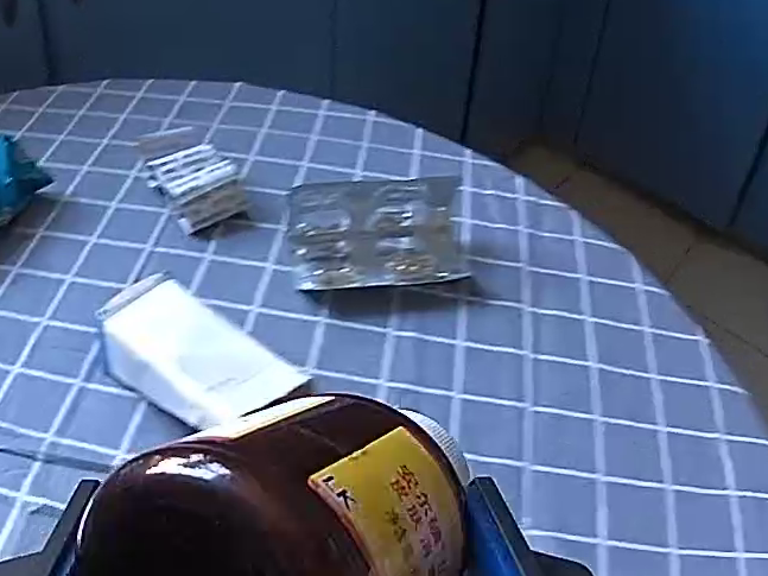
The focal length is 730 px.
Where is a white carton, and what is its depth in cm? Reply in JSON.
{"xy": [197, 350], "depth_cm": 22.8}
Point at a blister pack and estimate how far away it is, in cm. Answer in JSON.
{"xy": [376, 232], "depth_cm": 30.1}
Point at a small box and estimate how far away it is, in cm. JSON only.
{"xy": [197, 181], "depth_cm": 31.4}
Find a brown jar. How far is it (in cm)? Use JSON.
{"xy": [274, 573], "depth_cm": 8.0}
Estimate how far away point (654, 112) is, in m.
1.250
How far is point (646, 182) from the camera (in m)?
1.345
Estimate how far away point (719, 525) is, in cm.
21.4
